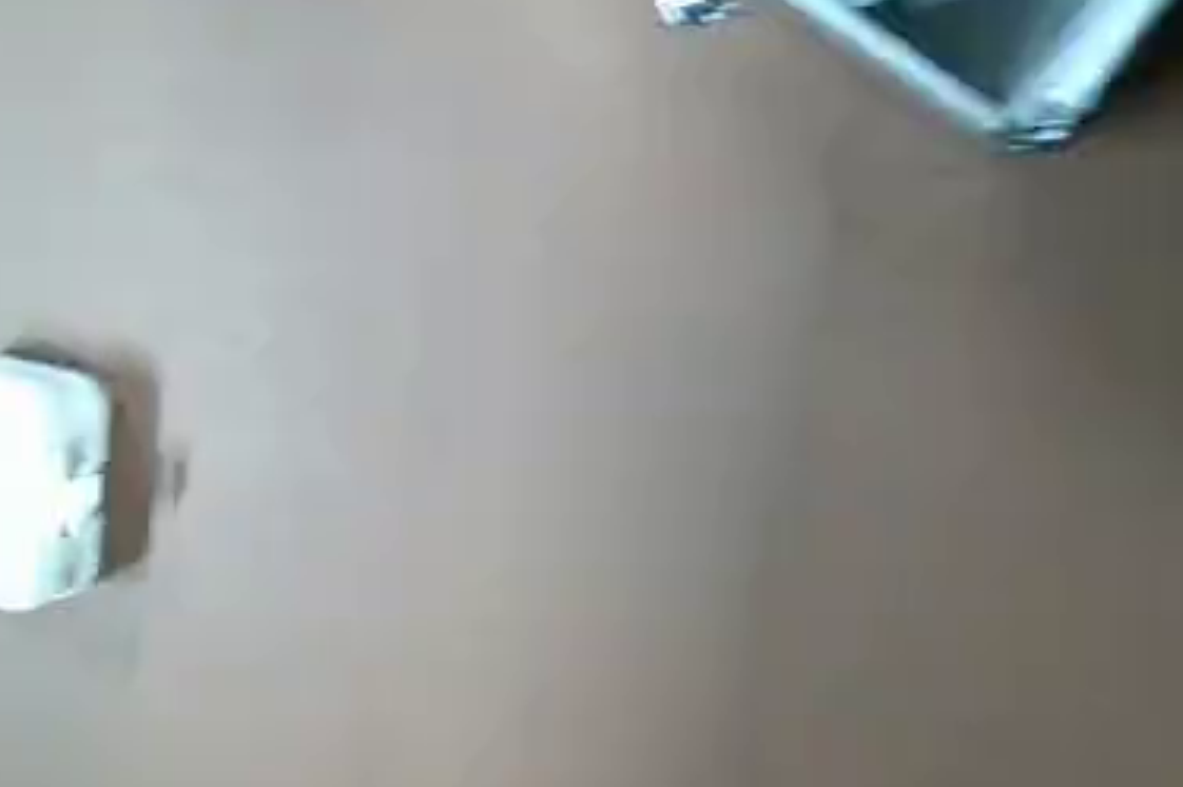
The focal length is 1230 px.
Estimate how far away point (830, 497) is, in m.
0.53
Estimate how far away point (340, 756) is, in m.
0.59
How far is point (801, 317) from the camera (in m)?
0.52
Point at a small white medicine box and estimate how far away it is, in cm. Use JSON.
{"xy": [14, 481], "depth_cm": 55.0}
